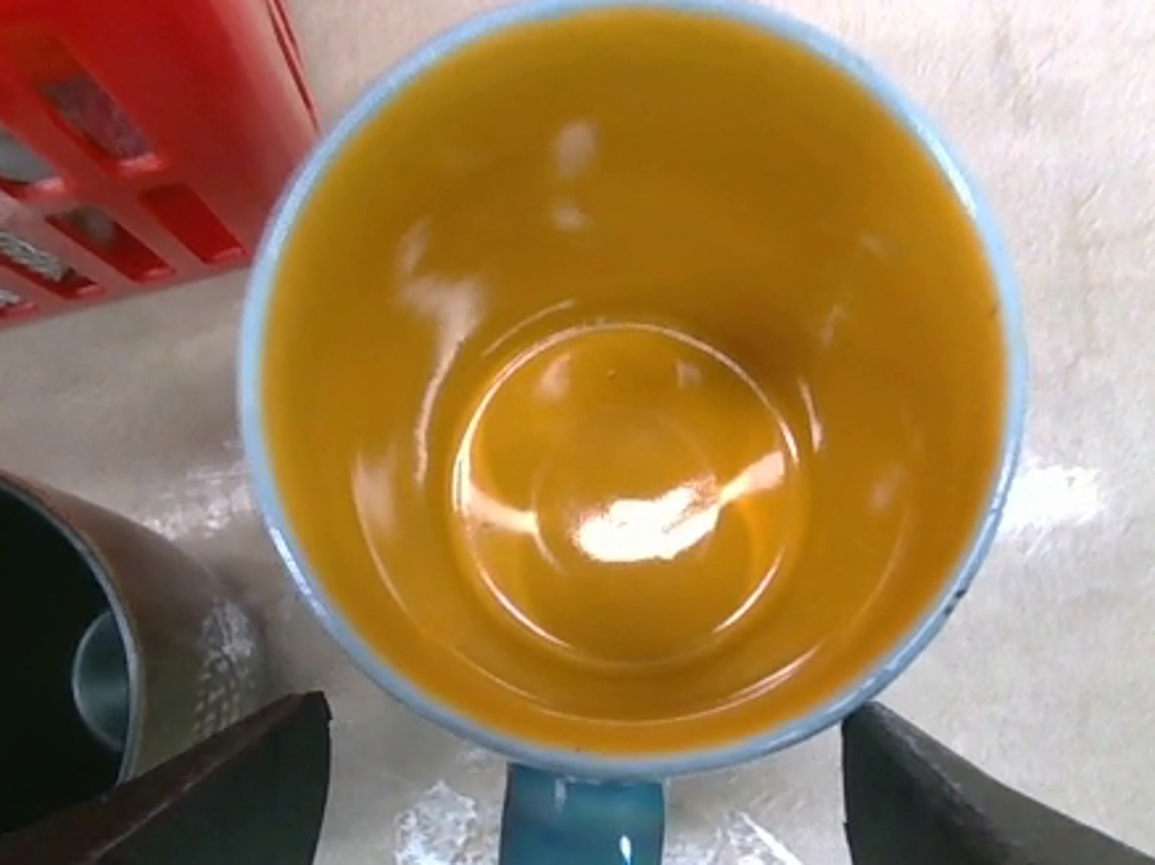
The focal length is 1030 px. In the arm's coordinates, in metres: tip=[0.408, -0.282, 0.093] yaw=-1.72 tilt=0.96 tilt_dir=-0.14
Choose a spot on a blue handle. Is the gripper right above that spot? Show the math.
Blue handle: pixel (578, 839)
Spot straight below the gripper: (582, 729)
Error right in the picture: about 0.001 m
Error up in the picture: about -0.011 m
Picture right, in the arm's axes = (cos(yaw), sin(yaw)) = (cos(-1.72), sin(-1.72)) = (-0.149, -0.989)
Picture up, in the arm's axes = (-sin(yaw), cos(yaw)) = (0.989, -0.149)
Move = error right * picture right + error up * picture up = 0.001 * (-0.149, -0.989) + (-0.011) * (0.989, -0.149) = (-0.011, 0.001) m
Target = tip + move = (0.408, -0.282) + (-0.011, 0.001) = (0.397, -0.281) m
Distance to move = sqrt((-0.011)^2 + 0.001^2) = 0.011 m
Lined up (within 0.02 m)? 0.011 < 0.02, so yes
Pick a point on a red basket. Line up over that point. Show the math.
Red basket: pixel (46, 114)
Spot straight below the gripper: (582, 729)
Error right in the picture: about -0.071 m
Error up in the picture: about 0.080 m
Picture right, in the arm's axes = (cos(yaw), sin(yaw)) = (cos(-1.72), sin(-1.72)) = (-0.149, -0.989)
Picture up, in the arm's axes = (-sin(yaw), cos(yaw)) = (0.989, -0.149)
Move = error right * picture right + error up * picture up = -0.071 * (-0.149, -0.989) + 0.080 * (0.989, -0.149) = (0.090, 0.058) m
Target = tip + move = (0.408, -0.282) + (0.090, 0.058) = (0.498, -0.224) m
Distance to move = sqrt(0.090^2 + 0.058^2) = 0.107 m
Lined up already (within 0.02 m)? 0.107 >= 0.02, so no
